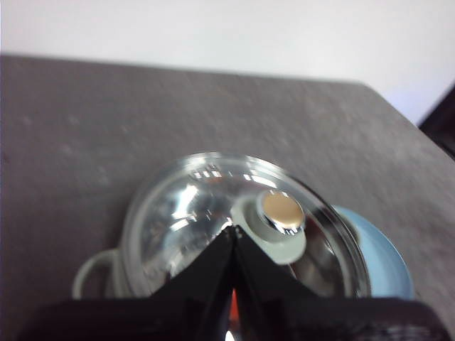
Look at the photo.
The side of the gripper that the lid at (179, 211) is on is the left.
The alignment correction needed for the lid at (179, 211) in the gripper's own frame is 2.3 inches left and 3.5 inches down.
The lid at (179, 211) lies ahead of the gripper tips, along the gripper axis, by 7.6 inches.
